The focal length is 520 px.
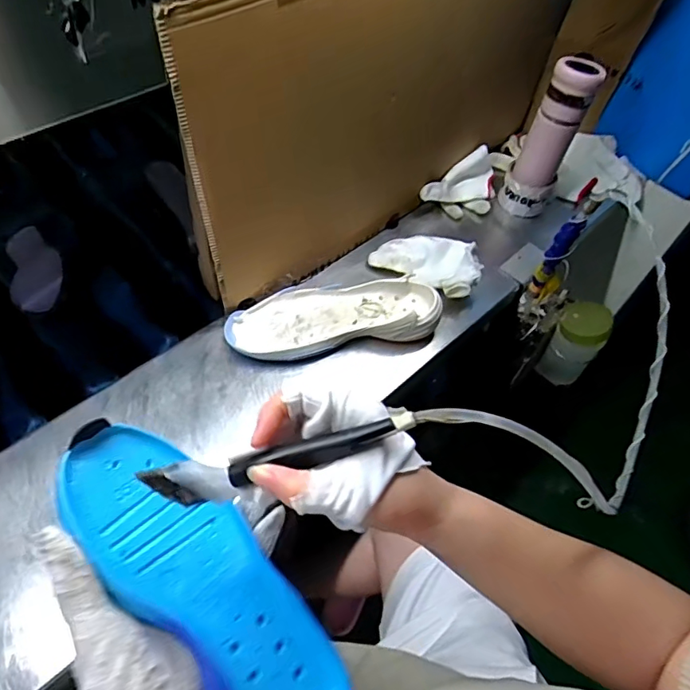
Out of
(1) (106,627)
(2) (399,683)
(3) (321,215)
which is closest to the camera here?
(1) (106,627)

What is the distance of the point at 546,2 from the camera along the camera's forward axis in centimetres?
80.3

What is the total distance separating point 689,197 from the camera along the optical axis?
1.019 meters

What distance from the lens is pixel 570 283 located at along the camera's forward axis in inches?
48.98

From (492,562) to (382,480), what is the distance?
0.307ft

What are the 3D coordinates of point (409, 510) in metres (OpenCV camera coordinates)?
(0.037, 0.095, 0.300)

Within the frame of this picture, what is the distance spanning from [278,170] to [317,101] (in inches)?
4.71

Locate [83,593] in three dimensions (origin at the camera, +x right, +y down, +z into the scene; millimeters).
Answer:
(-150, 143, 298)

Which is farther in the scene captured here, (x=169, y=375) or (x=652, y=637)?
(x=169, y=375)

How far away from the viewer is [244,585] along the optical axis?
13.85 inches

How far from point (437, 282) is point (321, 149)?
0.275 m

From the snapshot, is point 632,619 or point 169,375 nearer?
point 632,619

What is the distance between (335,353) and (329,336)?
33 mm

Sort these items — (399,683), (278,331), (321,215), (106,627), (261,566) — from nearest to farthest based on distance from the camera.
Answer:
(106,627)
(261,566)
(399,683)
(278,331)
(321,215)

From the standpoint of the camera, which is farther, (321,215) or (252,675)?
(321,215)

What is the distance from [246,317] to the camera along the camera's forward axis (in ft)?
2.312

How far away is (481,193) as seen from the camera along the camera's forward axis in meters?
0.929

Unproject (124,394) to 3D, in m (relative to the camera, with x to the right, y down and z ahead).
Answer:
(-0.270, 0.060, 0.638)

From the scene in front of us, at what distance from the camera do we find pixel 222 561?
355 mm

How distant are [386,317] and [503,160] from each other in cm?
50.1

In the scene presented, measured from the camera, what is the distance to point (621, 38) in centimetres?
87.4

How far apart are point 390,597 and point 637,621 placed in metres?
0.416

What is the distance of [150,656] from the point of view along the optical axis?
30.7 cm
